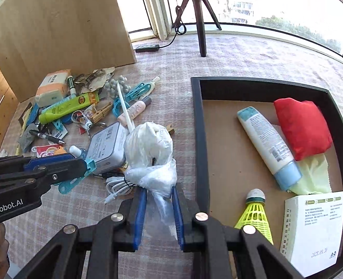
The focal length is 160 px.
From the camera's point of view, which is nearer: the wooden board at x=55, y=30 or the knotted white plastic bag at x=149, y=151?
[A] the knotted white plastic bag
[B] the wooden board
[A] the knotted white plastic bag
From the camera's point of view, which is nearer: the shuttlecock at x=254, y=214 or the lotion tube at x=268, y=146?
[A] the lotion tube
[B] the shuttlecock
[B] the shuttlecock
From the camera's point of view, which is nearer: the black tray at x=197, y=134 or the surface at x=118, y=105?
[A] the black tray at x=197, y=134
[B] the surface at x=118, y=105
[A] the black tray at x=197, y=134
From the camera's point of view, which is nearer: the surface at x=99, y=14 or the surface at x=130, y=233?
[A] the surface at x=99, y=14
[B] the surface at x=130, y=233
[B] the surface at x=130, y=233
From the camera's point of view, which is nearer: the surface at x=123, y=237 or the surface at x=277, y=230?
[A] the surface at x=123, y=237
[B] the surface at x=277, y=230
[A] the surface at x=123, y=237
